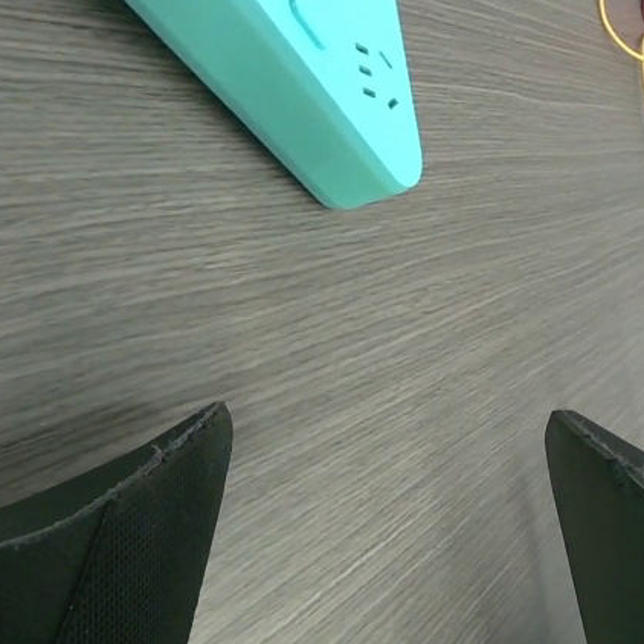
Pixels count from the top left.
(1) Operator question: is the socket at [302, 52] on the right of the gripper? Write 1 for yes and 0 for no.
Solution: 0
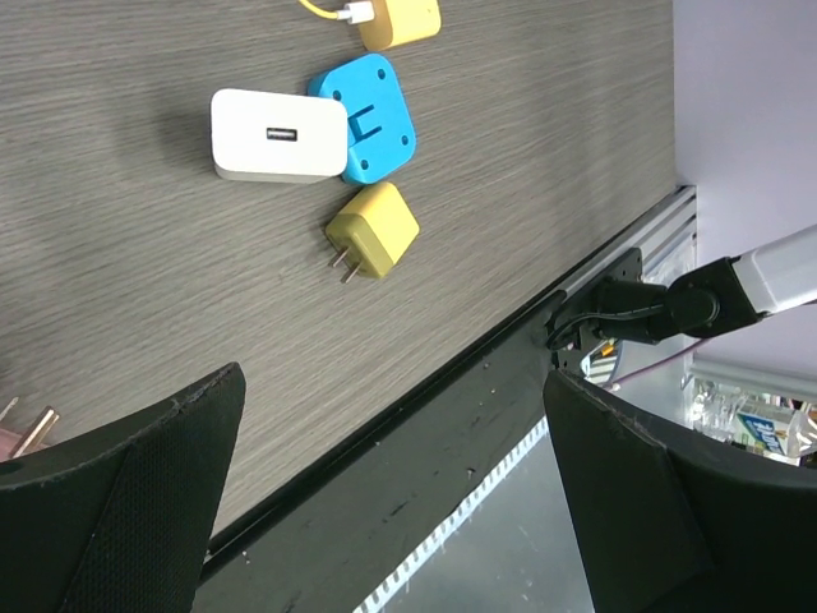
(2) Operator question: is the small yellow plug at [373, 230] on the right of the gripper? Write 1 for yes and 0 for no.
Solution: 0
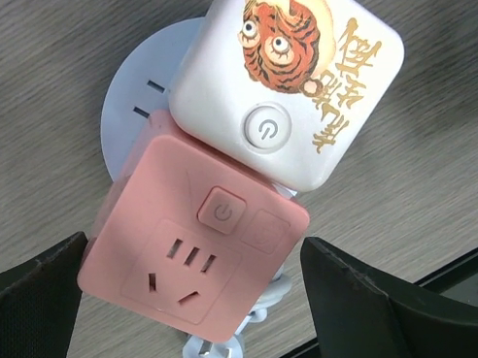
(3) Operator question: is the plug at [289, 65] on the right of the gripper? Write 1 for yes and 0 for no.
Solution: 1
